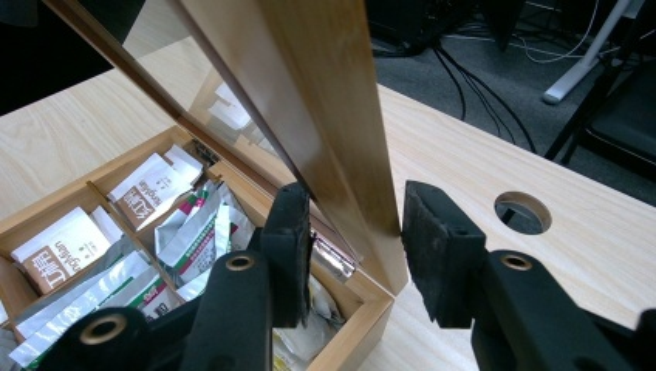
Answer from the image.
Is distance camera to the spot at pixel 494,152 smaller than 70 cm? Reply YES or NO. YES
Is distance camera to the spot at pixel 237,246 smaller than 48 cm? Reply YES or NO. YES
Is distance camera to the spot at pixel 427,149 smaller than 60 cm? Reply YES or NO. YES
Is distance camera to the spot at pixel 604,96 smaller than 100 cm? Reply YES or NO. YES
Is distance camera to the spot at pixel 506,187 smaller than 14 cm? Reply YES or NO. NO
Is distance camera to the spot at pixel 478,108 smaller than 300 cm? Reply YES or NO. YES
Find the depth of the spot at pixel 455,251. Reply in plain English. The spot at pixel 455,251 appears at a camera distance of 7 cm.
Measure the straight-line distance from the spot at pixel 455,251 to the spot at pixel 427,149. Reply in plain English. The distance of the spot at pixel 455,251 from the spot at pixel 427,149 is about 32 cm.
